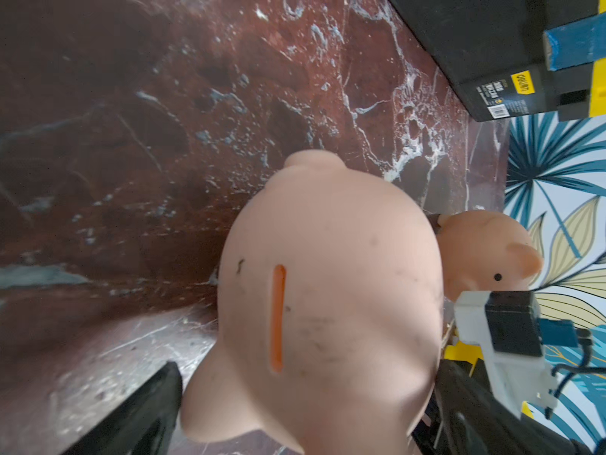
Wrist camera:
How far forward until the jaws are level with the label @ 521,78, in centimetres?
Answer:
About 27.8 cm.
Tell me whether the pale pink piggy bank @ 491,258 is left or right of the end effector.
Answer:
Right for the pale pink piggy bank @ 491,258.
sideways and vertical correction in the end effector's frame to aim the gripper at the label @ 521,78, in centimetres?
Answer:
Shift 25.2 cm right and 9.9 cm up.
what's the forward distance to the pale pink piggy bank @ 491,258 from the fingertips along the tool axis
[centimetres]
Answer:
15.8 cm from the fingertips.
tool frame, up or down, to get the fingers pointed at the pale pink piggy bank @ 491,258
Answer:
Shift down.
